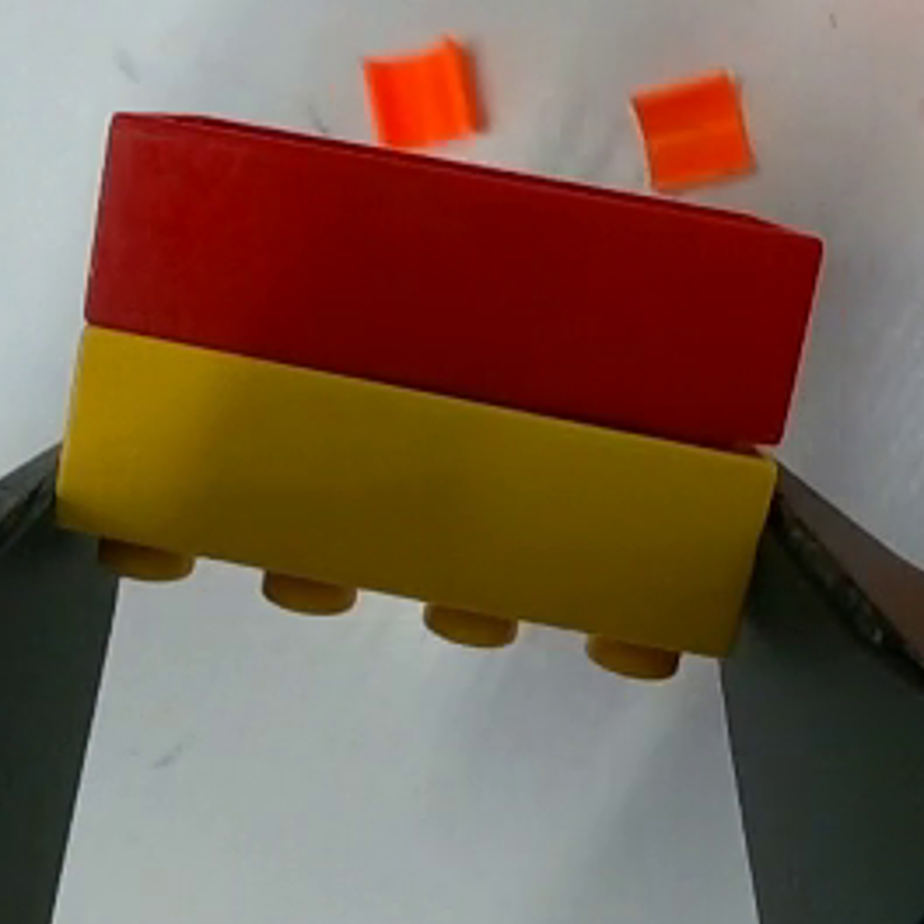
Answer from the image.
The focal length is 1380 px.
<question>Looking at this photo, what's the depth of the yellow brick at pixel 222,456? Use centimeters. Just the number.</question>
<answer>12.1</answer>
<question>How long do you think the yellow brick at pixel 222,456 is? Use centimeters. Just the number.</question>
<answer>6.2</answer>
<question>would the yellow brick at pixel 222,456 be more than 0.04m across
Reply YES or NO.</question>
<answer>NO</answer>
